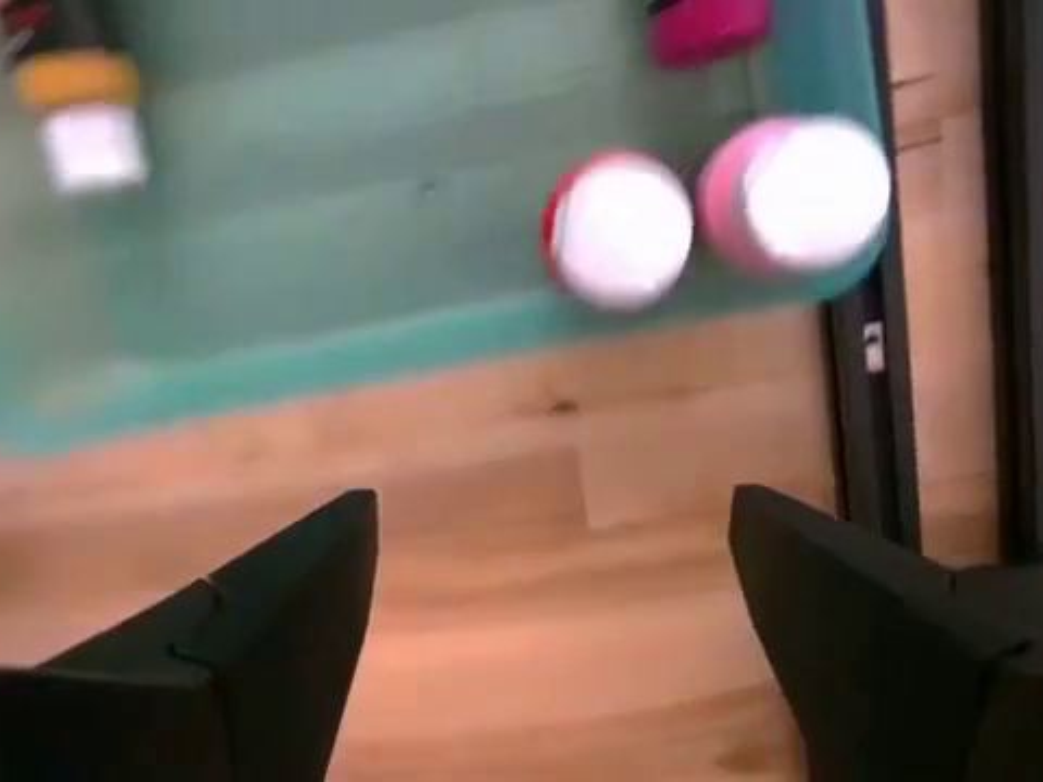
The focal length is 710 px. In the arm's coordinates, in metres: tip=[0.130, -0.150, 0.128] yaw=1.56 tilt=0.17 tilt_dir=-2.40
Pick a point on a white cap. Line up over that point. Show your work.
White cap: at (92, 142)
Going straight down, the gripper lands at: (579, 350)
Error right in the picture: about -0.154 m
Error up in the picture: about 0.067 m
Picture right, in the arm's axes = (cos(yaw), sin(yaw)) = (cos(1.56), sin(1.56)) = (0.011, 1.000)
Picture up, in the arm's axes = (-sin(yaw), cos(yaw)) = (-1.000, 0.011)
Move = error right * picture right + error up * picture up = -0.154 * (0.011, 1.000) + 0.067 * (-1.000, 0.011) = (-0.069, -0.153) m
Target = tip + move = (0.130, -0.150) + (-0.069, -0.153) = (0.061, -0.303) m
Length of the move = sqrt((-0.069)^2 + (-0.153)^2) = 0.168 m
Lined up already (within 0.02 m)? 0.168 >= 0.02, so no
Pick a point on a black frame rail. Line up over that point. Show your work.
Black frame rail: at (1039, 44)
Going straight down, the gripper lands at: (579, 350)
Error right in the picture: about 0.131 m
Error up in the picture: about 0.096 m
Picture right, in the arm's axes = (cos(yaw), sin(yaw)) = (cos(1.56), sin(1.56)) = (0.011, 1.000)
Picture up, in the arm's axes = (-sin(yaw), cos(yaw)) = (-1.000, 0.011)
Move = error right * picture right + error up * picture up = 0.131 * (0.011, 1.000) + 0.096 * (-1.000, 0.011) = (-0.095, 0.132) m
Target = tip + move = (0.130, -0.150) + (-0.095, 0.132) = (0.035, -0.018) m
Length of the move = sqrt((-0.095)^2 + 0.132^2) = 0.163 m
Lined up already (within 0.02 m)? 0.163 >= 0.02, so no
